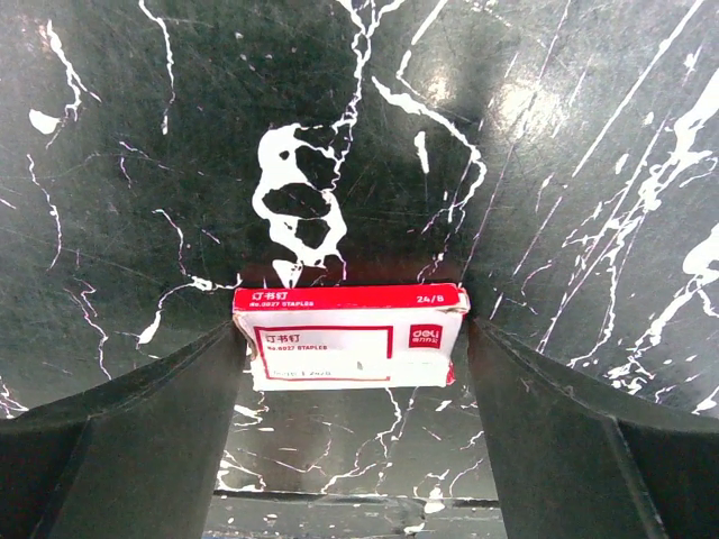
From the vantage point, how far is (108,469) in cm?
6.9

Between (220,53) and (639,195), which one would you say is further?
(639,195)

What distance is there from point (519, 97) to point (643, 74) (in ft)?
0.091

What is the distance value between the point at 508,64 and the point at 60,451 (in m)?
0.108

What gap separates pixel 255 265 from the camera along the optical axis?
133 mm

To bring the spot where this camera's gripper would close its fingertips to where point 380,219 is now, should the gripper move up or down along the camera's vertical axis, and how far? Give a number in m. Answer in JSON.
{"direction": "up", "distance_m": 0.035}

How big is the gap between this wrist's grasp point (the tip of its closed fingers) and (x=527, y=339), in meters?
0.062

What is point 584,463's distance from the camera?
7.3 centimetres

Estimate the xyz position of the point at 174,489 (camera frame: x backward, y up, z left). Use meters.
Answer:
(-0.094, -0.046, 0.040)

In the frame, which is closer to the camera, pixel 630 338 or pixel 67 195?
pixel 67 195

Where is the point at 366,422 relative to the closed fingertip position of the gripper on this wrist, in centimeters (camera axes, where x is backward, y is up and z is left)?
(-4.2, -4.5, -0.4)

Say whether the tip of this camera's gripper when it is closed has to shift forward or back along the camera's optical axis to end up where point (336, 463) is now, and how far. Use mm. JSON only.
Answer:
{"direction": "forward", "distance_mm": 66}

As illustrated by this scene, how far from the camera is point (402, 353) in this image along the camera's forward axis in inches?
5.69

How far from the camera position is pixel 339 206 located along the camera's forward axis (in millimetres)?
120

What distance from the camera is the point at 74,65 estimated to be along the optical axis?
0.095 m

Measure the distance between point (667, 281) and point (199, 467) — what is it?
5.89 inches

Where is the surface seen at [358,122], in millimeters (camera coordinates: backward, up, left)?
(-105, 36, 0)

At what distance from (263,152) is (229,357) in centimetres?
6.1

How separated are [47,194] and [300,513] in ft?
0.742

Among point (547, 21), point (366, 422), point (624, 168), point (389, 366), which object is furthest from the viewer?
point (366, 422)

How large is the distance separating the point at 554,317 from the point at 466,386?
46 mm

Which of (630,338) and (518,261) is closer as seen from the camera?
(518,261)

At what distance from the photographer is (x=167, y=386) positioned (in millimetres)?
90

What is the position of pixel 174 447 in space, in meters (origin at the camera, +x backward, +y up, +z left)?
(-0.094, -0.037, 0.040)

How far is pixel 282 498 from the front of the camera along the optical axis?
9.85 inches

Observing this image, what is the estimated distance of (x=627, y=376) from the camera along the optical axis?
173mm

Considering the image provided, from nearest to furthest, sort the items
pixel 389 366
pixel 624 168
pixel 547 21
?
pixel 547 21 < pixel 624 168 < pixel 389 366
